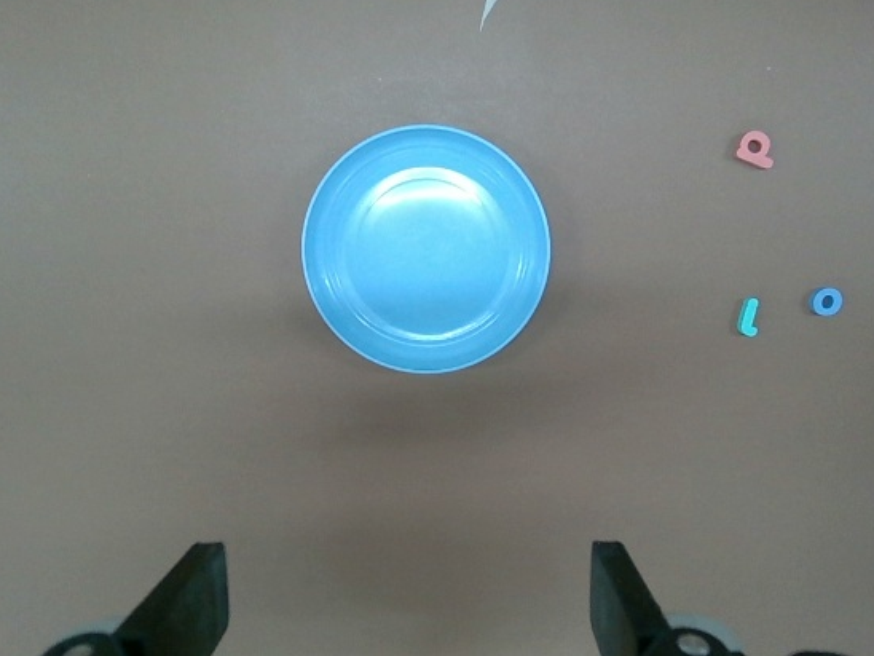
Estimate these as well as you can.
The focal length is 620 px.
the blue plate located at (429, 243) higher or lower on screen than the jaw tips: higher
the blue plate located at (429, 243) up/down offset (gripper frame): up by 3.8 in
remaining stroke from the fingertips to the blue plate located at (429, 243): 14.0 in
